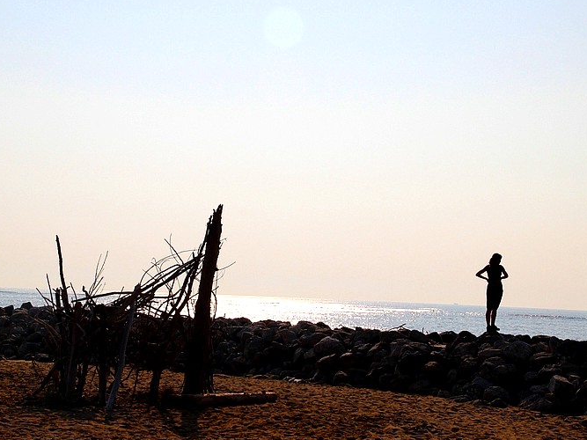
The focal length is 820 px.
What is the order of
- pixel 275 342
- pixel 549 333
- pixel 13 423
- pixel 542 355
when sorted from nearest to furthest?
pixel 13 423
pixel 542 355
pixel 275 342
pixel 549 333

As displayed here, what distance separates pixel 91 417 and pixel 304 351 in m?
6.65

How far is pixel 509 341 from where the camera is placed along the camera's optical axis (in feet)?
50.6

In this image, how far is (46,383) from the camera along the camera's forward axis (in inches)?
465

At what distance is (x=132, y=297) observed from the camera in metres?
11.7

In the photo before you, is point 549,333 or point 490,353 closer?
point 490,353

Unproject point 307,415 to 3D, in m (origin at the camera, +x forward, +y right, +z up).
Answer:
(11.32, 0.19, -2.70)

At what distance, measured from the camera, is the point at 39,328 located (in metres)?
20.6

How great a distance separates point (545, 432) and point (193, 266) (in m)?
5.31

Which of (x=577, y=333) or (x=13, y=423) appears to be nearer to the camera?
(x=13, y=423)

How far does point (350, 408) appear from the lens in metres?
12.0

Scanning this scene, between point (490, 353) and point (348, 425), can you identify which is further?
point (490, 353)

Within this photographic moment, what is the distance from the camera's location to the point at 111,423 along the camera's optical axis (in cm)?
1029

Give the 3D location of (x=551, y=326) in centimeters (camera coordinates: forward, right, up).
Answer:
(7975, 2477, -1020)

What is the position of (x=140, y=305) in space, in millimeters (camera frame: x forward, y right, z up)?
(11978, -2245, -1259)

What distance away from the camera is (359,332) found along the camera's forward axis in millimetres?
17759

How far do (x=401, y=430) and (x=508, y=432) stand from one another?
1396 millimetres

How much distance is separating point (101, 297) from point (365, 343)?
6.76 meters

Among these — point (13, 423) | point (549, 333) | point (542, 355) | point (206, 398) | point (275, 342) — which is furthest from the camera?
point (549, 333)

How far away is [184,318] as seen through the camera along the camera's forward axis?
41.2 ft

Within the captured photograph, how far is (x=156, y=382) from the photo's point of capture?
1203cm

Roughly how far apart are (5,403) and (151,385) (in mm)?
2070

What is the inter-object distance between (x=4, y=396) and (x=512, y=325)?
6922 cm
